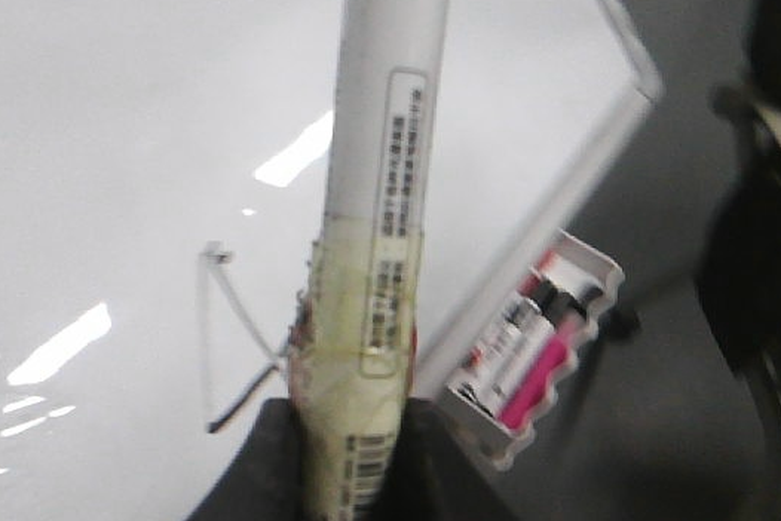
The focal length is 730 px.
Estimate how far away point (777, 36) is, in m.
0.903
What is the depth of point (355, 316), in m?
0.100
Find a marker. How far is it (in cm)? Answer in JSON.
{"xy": [354, 333], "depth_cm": 10.0}
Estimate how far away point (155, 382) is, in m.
0.250
